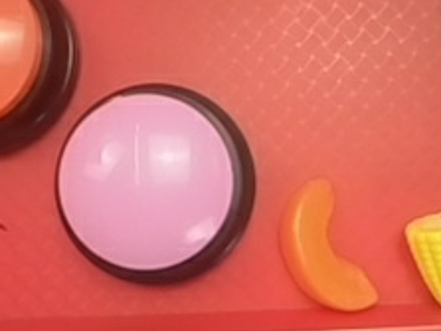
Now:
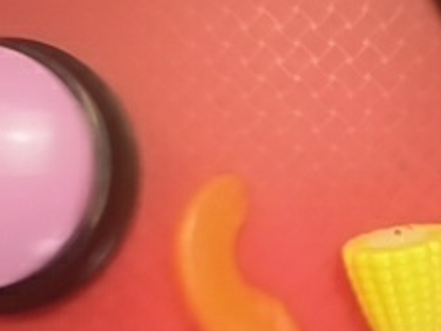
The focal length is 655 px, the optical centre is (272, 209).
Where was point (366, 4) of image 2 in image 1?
[414, 49]
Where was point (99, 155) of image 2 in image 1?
[232, 170]
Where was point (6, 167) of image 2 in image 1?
[171, 181]
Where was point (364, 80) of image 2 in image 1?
[415, 105]
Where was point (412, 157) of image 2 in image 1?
out of view
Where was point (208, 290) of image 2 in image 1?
[310, 262]
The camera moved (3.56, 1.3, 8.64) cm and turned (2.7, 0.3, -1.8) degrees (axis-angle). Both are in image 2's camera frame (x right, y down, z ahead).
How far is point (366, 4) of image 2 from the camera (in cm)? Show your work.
In image 1: (414, 49)
Lens distortion: small
Corrected for the turn = (414, 49) rotated by (-2.7, -0.3, 1.8) degrees = (413, 86)
Shift in y = 86 - 4 = 82 px
Pixels from centre = 86 - 209 = -123 px
Depth = (focal length × move down - pixels from centre × move ahead) / shift = (655 × 1.3 - (-123) × 8.64) / 82 = (851.5 - (-1062.72)) / 82 = 1914.22 / 82 = 23.3 cm
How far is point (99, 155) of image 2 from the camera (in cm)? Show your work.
In image 1: (232, 170)
Lens distortion: small
Corrected for the turn = (232, 170) rotated by (-2.7, -0.3, 1.8) degrees = (229, 200)
Shift in x = 229 - 99 = 130 px
Pixels from centre = 229 - 272 = -43 px
Depth = (focal length × move right - pixels from centre × move ahead) / shift = (655 × 3.56 - (-43) × 8.64) / 130 = (2331.8 - (-371.52)) / 130 = 2703.32 / 130 = 20.8 cm
